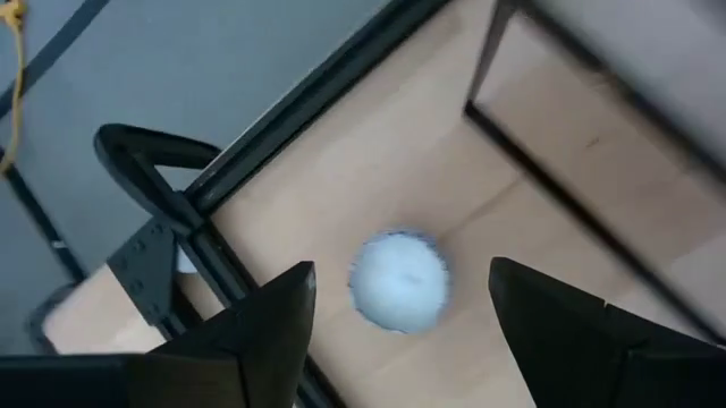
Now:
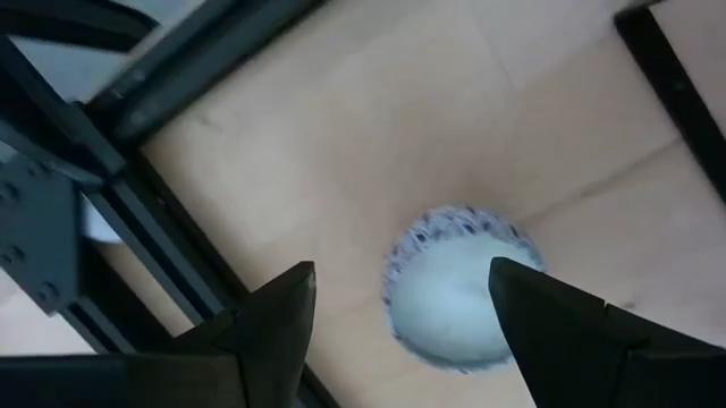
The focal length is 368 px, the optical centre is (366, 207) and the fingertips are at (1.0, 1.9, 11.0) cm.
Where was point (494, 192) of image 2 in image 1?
[417, 219]
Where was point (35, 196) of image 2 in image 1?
[153, 246]
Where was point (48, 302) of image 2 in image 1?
[151, 316]
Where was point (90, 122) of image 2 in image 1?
[186, 200]
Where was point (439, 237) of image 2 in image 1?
[383, 244]
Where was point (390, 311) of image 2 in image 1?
[353, 291]
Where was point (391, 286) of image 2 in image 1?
[351, 274]
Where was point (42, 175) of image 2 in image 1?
[158, 232]
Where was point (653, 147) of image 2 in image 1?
[510, 181]
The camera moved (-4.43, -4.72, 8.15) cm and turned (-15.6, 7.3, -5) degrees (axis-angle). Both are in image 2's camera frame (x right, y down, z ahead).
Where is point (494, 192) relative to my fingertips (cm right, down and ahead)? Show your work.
In image 1: (417, 219)
Lens distortion: small
Without the rotation = (417, 219) rotated by (15.6, -7.3, 5) degrees = (374, 120)
Disparity in x = 374 − 494 = -120 px
Pixels from centre = 374 − 366 = 8 px
Depth = (focal length × move right − pixels from centre × move ahead) ÷ disparity = (368 × (-4.43) − 8 × 8.15) ÷ (-120) = (-1630.24 − 65.2) ÷ (-120) = -1695.44 ÷ (-120) = 14.1 cm
Right of the camera = (x − centre x) × depth ÷ focal length = (494 − 366) × 14.1 ÷ 368 = 4.9 cm
Down from the camera = (y − centre y) × depth ÷ focal length = (192 − 207) × 14.1 ÷ 368 = -0.6 cm
Offset = (right, down, depth) − fingertips = (4.9, -0.6, 14.1) − (1.0, 1.9, 11.0) = (3.9, -2.5, 3.1) cm
Is that point where the fingertips would close? no
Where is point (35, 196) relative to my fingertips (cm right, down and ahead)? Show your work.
In image 1: (153, 246)
Lens distortion: small
Without the rotation = (153, 246) rotated by (15.6, -7.3, 5) degrees = (82, 121)
Disparity in y = 121 − 196 = -75 px
Pixels from centre = 121 − 207 = -86 px
Depth = (focal length × move down − pixels from centre × move ahead) ÷ disparity = (368 × (-4.72) − (-86) × 8.15) ÷ (-75) = (-1736.96 − (-700.9)) ÷ (-75) = -1036.06 ÷ (-75) = 13.8 cm
Right of the camera ≈ -12.6 cm
Down from the camera ≈ -0.4 cm
Offset = (right, down, depth) − fingertips = (-12.6, -0.4, 13.8) − (1.0, 1.9, 11.0) = (-13.6, -2.3, 2.8) cm
Is that point where the fingertips would close? no
